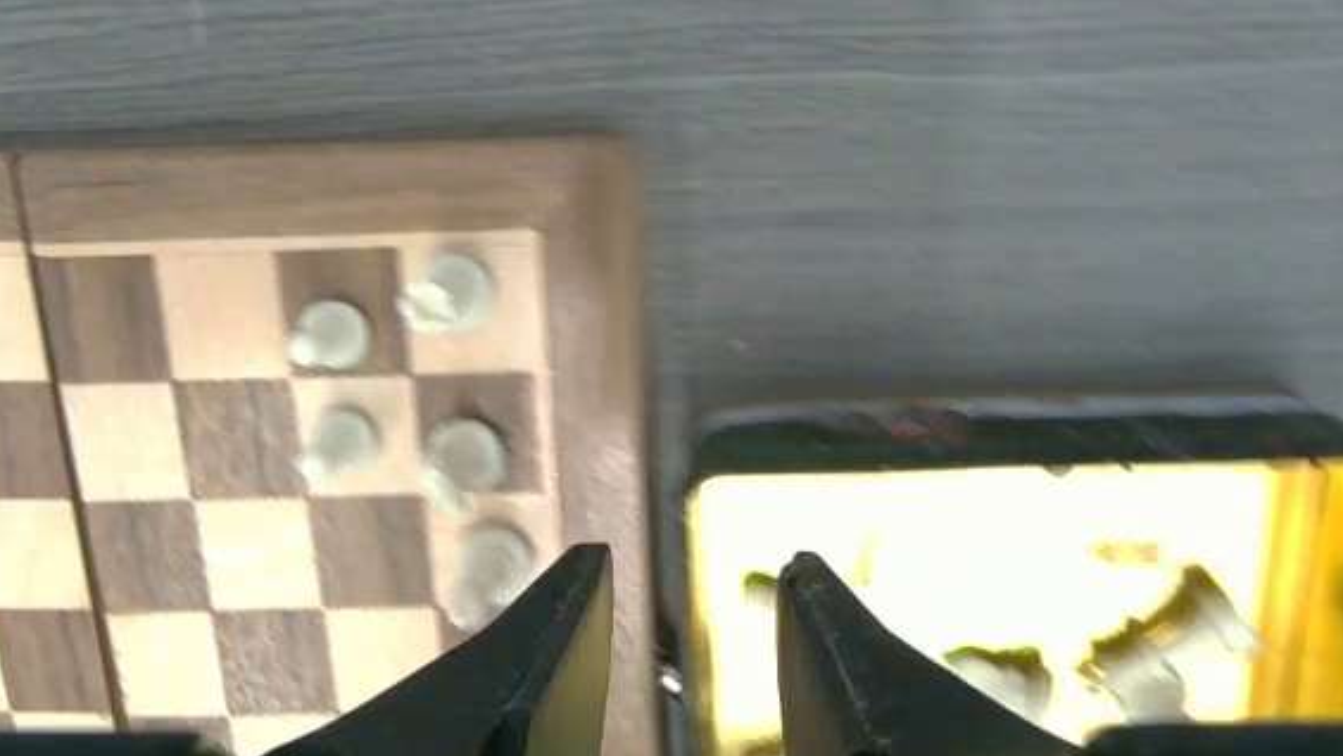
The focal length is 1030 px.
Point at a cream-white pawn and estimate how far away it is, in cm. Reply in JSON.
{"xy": [331, 326], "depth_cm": 24.2}
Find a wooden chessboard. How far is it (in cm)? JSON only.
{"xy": [86, 567], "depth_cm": 26.5}
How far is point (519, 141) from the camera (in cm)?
23.5
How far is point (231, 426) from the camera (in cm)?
25.3
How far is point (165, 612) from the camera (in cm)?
26.7
